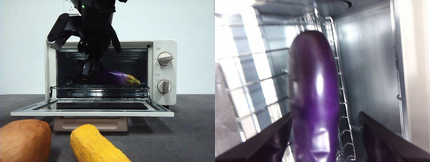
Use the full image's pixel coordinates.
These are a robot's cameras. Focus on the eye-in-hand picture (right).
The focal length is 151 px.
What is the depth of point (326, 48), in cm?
11.2
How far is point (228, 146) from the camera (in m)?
0.172
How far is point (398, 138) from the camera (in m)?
0.080
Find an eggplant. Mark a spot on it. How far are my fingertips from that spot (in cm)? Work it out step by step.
Where the fingertips would meet: pixel (326, 117), depth ≈ 12.3 cm
Eggplant: pixel (313, 97), depth ≈ 11.0 cm
Forward = object depth − fingertip depth = 11.0 − 12.3 = -1.3 cm
Right of the fingertips ≈ -0.9 cm
Down from the fingertips ≈ -1.7 cm
Straight-line distance = √(forward² + right² + down²) = √((-1.3)² + (-0.9)² + (-1.7)²) = 2.3 cm
